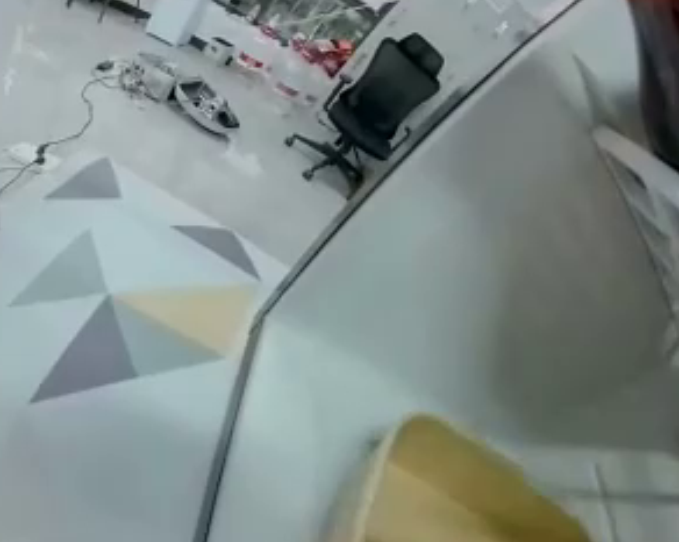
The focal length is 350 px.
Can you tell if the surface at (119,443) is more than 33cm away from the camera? Nope.
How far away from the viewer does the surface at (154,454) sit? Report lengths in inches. 5.5in.
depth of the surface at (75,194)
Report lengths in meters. 0.233m.
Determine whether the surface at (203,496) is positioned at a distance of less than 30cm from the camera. Yep.
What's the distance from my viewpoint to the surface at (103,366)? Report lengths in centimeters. 15.8cm.
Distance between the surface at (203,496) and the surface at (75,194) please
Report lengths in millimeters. 232mm.
